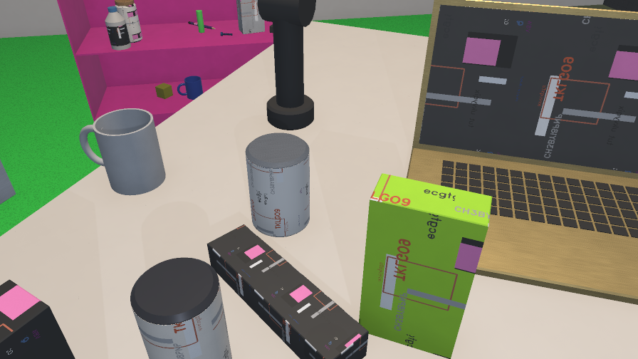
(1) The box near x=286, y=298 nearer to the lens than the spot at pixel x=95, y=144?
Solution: Yes.
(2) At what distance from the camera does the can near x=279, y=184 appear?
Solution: 531 mm.
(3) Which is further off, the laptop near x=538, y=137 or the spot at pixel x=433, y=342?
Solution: The laptop near x=538, y=137.
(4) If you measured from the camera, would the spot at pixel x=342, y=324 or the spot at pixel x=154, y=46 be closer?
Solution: The spot at pixel x=342, y=324.
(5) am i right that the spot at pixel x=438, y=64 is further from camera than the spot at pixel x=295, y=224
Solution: Yes.
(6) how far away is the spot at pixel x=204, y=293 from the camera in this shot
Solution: 353 mm.
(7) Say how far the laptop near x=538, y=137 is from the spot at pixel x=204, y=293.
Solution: 536 mm.
